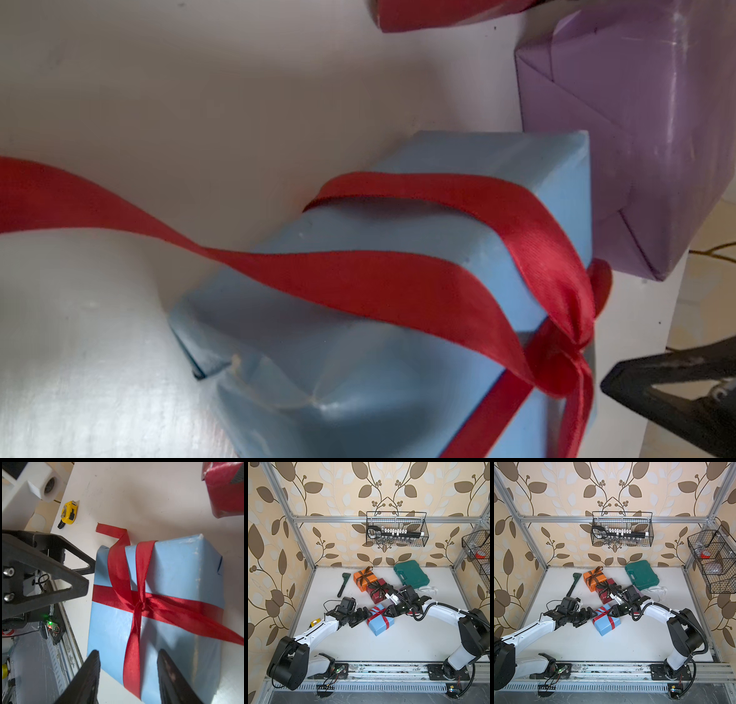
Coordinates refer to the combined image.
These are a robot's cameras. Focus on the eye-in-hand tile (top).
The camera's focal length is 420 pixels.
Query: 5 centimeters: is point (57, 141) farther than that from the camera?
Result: Yes.
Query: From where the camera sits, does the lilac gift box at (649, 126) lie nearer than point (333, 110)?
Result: No.
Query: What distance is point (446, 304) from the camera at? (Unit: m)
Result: Looks like 0.114 meters.
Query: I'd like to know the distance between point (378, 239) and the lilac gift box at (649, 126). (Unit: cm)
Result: The distance is about 16.4 centimeters.
